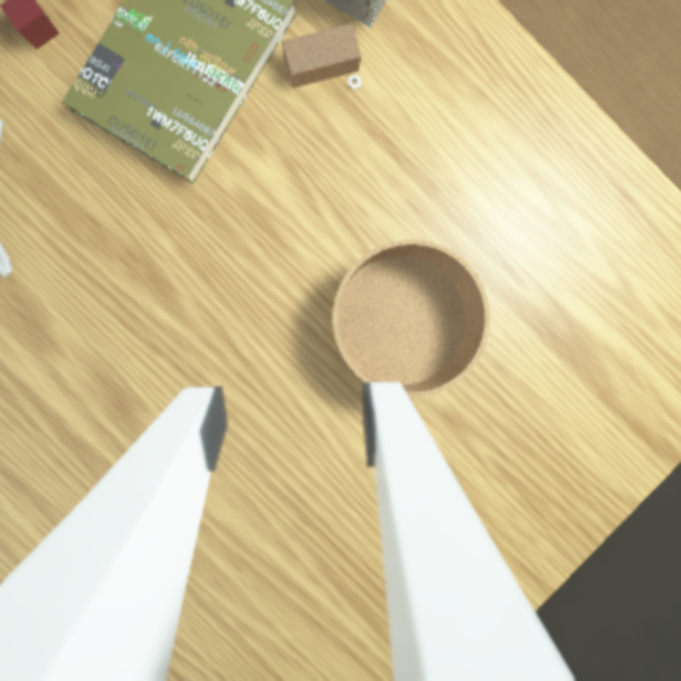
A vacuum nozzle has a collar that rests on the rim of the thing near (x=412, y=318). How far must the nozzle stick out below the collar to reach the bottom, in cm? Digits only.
5.0
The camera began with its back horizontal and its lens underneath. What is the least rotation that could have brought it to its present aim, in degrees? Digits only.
3
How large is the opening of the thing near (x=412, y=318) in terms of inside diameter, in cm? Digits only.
11.3
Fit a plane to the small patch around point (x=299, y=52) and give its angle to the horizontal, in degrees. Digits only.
0
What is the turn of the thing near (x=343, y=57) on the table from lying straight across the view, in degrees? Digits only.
15
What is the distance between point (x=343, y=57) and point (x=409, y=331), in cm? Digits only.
23.0
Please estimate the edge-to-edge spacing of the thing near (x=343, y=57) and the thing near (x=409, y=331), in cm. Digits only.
15.5
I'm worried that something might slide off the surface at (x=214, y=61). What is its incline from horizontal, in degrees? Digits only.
0
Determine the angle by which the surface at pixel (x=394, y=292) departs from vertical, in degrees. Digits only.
90
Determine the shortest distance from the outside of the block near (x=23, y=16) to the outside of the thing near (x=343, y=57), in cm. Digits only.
18.7
